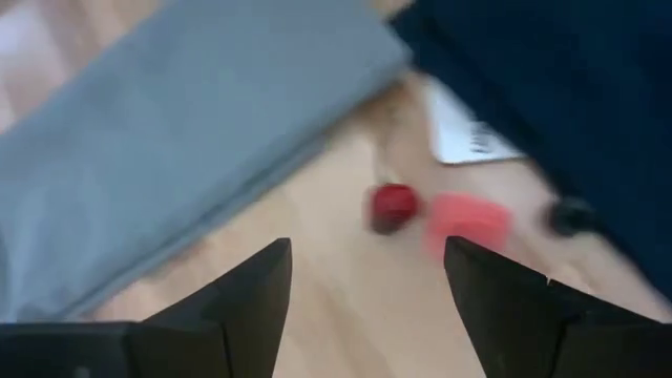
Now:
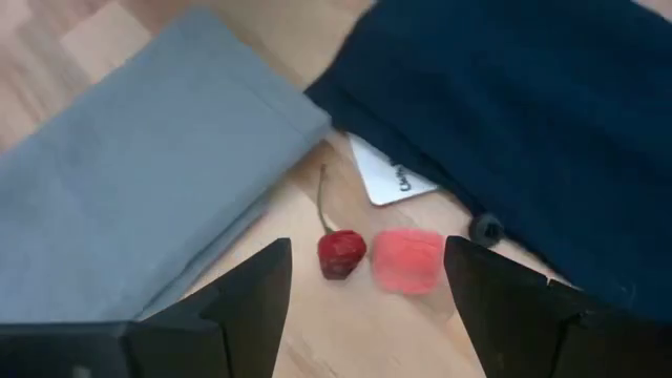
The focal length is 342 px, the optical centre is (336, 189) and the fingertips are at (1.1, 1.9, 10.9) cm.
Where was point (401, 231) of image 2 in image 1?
[464, 197]
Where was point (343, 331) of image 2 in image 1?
[382, 288]
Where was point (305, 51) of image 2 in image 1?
out of view
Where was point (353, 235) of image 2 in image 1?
[408, 192]
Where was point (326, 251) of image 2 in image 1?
[375, 203]
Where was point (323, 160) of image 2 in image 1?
[393, 101]
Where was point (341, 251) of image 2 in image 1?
[393, 206]
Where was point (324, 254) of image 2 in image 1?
[374, 206]
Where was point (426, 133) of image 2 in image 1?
[522, 89]
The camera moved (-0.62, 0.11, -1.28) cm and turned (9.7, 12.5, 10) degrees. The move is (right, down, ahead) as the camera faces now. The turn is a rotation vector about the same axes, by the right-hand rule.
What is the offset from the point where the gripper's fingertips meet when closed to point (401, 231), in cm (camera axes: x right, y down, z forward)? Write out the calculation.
Match in image 1: (464, 197)
Lens distortion: small
Corrected for the turn = (464, 197) rotated by (-9.7, -12.5, -10) degrees = (390, 238)
Parallax in x = 390 - 401 = -11 px
Pixels from centre = 390 - 336 = 54 px
Depth = (focal length * move right - pixels from centre * move ahead) / parallax = (342 * (-0.62) - 54 * (-1.28)) / (-11) = (-212.04 - (-69.12)) / (-11) = -142.92 / (-11) = 13.0 cm
Right of the camera = (x - centre x) * depth / focal length = (401 - 336) * 13.0 / 342 = 2.5 cm
Down from the camera = (y - centre y) * depth / focal length = (231 - 189) * 13.0 / 342 = 1.6 cm
From the fingertips = (right, down, depth) - fingertips = (2.5, 1.6, 13.0) - (1.1, 1.9, 10.9) = (1.4, -0.3, 2.1) cm
Would the fingertips close on that exact spot? no
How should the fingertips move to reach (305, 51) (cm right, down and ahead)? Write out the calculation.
Match in image 1: out of view, so can't triangulate
Depth: about 19.0 cm
Right of the camera = (x - centre x) * depth / focal length = (305 - 336) * 19.0 / 342 = -1.7 cm
Down from the camera = (y - centre y) * depth / focal length = (51 - 189) * 19.0 / 342 = -7.7 cm
From the fingertips = (right, down, depth) - fingertips = (-1.7, -7.7, 19.0) - (1.1, 1.9, 10.9) = (-2.8, -9.6, 8.1) cm
Would the fingertips close on that exact spot? no
